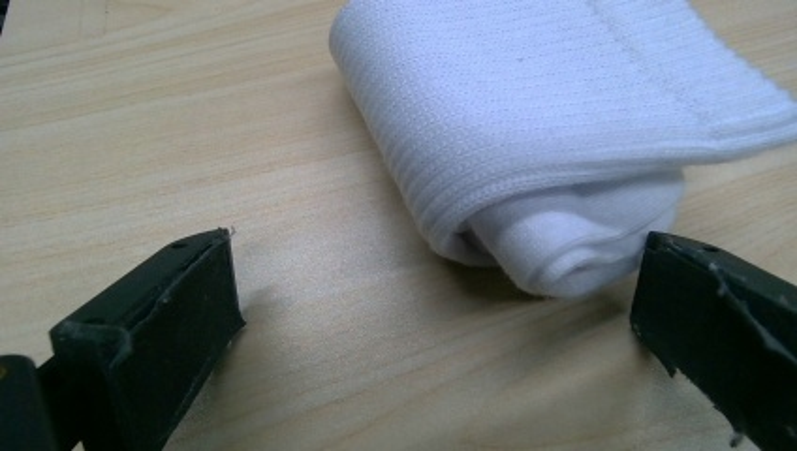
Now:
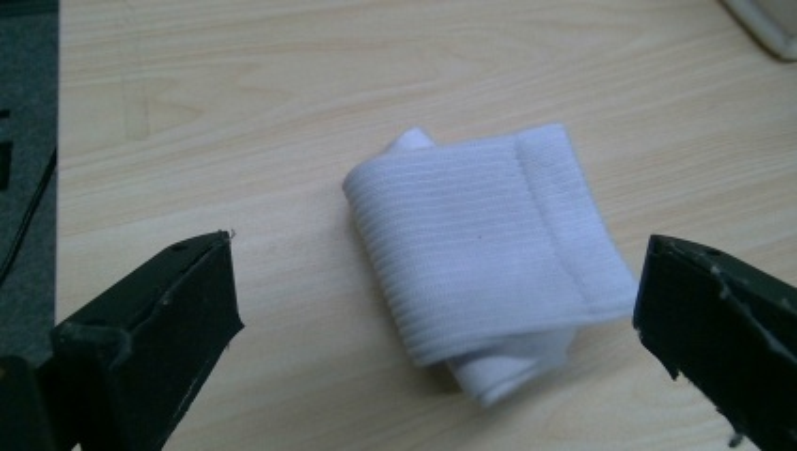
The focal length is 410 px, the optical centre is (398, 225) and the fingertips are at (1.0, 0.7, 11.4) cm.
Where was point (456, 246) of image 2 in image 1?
[486, 69]
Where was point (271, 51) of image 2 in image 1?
out of view
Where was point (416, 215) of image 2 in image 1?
[425, 40]
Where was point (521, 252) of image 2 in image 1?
[586, 71]
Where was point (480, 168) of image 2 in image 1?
out of view
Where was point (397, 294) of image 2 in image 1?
[399, 140]
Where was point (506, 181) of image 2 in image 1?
[555, 1]
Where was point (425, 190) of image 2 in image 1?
[438, 15]
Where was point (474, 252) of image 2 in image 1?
[513, 75]
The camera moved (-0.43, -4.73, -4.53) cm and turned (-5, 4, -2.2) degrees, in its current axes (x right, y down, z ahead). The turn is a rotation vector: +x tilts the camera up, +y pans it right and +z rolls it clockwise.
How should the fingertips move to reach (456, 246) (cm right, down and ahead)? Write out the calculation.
Same point in image 1: (486, 69)
Lens distortion: small
Corrected for the turn = (486, 69) rotated by (5, -4, 2.2) degrees = (466, 32)
Shift in y = 32 − 246 = -214 px
Pixels from centre = 32 − 225 = -193 px
Depth = (focal length × move down − pixels from centre × move ahead) / shift = (410 × (-4.73) − (-193) × (-4.53)) / (-214) = (-1939.3 − 874.29) / (-214) = -2813.59 / (-214) = 13.1 cm
Right of the camera = (x − centre x) × depth / focal length = (456 − 398) × 13.1 / 410 = 1.9 cm
Down from the camera = (y − centre y) × depth / focal length = (246 − 225) × 13.1 / 410 = 0.7 cm
Offset = (right, down, depth) − fingertips = (1.9, 0.7, 13.1) − (1.0, 0.7, 11.4) = (0.9, 0.0, 1.7) cm
If I closed now, would that point be between the fingertips? no
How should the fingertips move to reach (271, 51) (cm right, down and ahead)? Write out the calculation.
Same point in image 1: out of view, so can't triangulate
Depth by eye ≈ 20.4 cm
Right of the camera ≈ -6.4 cm
Down from the camera ≈ -8.8 cm
Offset = (right, down, depth) − fingertips = (-6.4, -8.8, 20.4) − (1.0, 0.7, 11.4) = (-7.4, -9.5, 9.0) cm
If I closed now, would that point be between the fingertips? no
